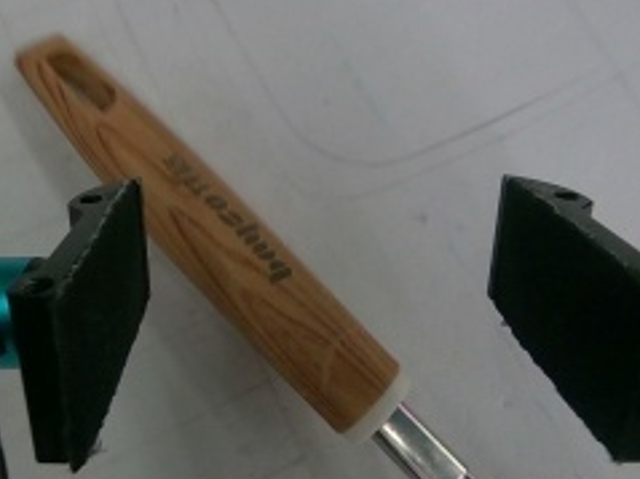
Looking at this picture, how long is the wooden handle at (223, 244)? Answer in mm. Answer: 118mm
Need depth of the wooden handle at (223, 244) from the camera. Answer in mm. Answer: 127mm
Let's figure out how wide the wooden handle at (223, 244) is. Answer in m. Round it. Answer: 0.02m
